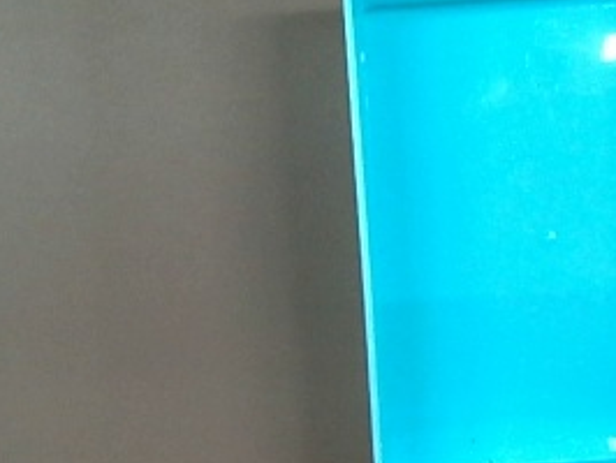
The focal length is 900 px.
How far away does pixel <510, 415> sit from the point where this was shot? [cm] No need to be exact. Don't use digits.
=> Fifty-eight centimetres.
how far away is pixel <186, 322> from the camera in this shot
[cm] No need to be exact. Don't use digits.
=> Fifty-eight centimetres.
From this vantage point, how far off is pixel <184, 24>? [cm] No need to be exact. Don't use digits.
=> Fifty-eight centimetres.
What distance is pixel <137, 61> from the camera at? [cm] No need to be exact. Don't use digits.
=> Fifty-eight centimetres.
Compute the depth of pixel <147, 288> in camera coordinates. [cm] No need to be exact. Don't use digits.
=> Fifty-eight centimetres.
